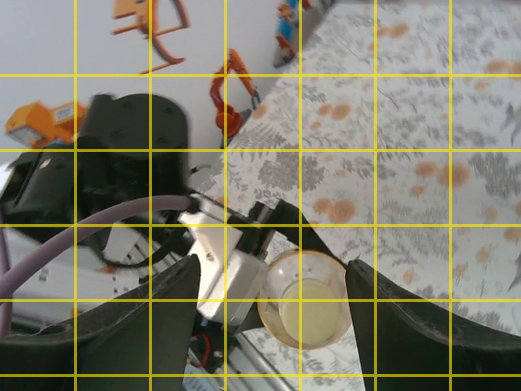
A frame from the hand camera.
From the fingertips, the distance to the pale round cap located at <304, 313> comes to 44 mm.
